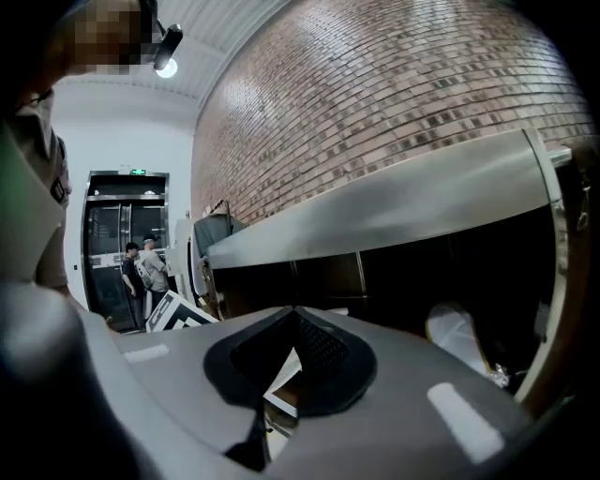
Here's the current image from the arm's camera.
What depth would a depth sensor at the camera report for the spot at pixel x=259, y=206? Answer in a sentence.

From where the picture was taken, the spot at pixel x=259, y=206 is about 42.8 inches away.

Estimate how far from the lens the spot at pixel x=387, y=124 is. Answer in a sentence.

In this image, the depth of the spot at pixel x=387, y=124 is roughly 18.8 inches.

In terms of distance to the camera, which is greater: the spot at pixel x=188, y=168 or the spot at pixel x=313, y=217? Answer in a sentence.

In terms of distance to the camera, between the spot at pixel x=188, y=168 and the spot at pixel x=313, y=217 the larger belongs to the spot at pixel x=188, y=168.

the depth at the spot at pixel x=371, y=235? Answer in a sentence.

Seen from the camera, the spot at pixel x=371, y=235 lies at a depth of 5.5 inches.

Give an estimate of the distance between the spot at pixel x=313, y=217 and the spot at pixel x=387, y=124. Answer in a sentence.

The Euclidean distance from the spot at pixel x=313, y=217 to the spot at pixel x=387, y=124 measures 27.2 inches.

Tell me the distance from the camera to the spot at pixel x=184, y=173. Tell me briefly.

The spot at pixel x=184, y=173 sits 108.3 inches from the camera.

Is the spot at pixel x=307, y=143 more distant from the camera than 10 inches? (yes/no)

yes

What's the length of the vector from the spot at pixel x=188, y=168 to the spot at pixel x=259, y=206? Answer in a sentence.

The distance from the spot at pixel x=188, y=168 to the spot at pixel x=259, y=206 is 131.9 inches.

